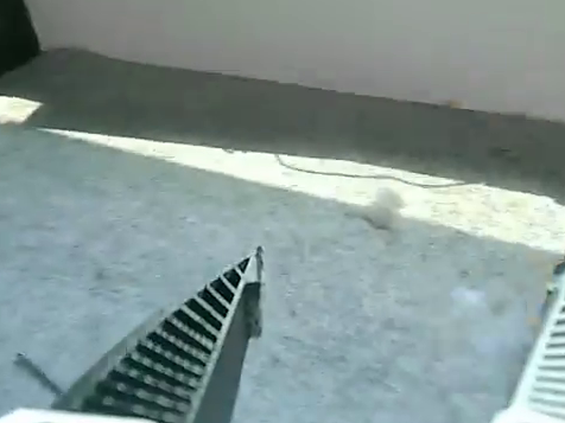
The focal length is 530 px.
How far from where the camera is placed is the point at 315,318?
0.317 metres

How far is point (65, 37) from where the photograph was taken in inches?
23.24

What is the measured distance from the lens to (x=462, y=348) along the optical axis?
0.982 ft

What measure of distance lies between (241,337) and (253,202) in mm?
282

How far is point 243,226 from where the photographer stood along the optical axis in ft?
1.235

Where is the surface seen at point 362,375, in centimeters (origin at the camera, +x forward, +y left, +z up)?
(28.9, -4.2, -8.6)

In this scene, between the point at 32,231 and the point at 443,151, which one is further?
the point at 443,151

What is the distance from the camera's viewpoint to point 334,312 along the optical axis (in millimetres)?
320

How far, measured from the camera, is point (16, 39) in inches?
22.58

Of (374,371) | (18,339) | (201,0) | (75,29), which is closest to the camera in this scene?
(374,371)

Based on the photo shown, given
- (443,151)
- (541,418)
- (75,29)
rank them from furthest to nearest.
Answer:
(75,29), (443,151), (541,418)

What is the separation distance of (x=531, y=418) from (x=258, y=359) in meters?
0.241

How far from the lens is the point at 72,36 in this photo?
585 mm

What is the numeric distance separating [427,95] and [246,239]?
237mm

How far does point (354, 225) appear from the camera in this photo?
1.226 ft

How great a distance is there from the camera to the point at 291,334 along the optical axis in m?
0.309

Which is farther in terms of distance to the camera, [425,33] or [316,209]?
[425,33]

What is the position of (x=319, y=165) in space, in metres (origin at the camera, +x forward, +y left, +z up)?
(0.427, -0.030, 0.037)

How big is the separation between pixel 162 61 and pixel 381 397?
42.5 cm

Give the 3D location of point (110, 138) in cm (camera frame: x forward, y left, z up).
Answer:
(46.5, 15.0, 6.4)

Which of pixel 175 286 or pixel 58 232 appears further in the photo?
pixel 58 232

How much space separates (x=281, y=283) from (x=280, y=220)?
5.8cm

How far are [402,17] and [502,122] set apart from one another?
0.413ft
